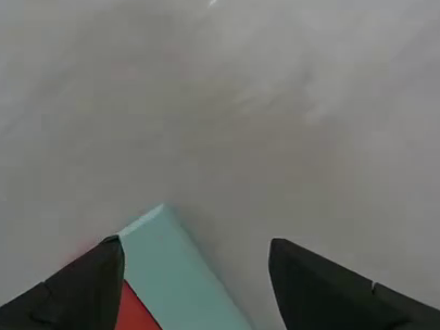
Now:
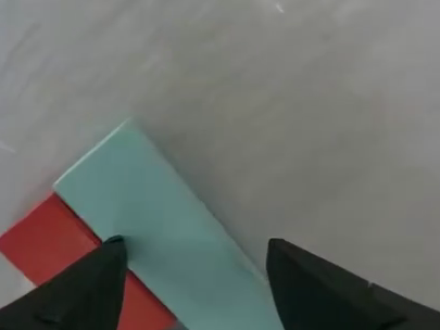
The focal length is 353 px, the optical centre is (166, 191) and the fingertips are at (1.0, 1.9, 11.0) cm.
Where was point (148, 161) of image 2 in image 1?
[174, 237]
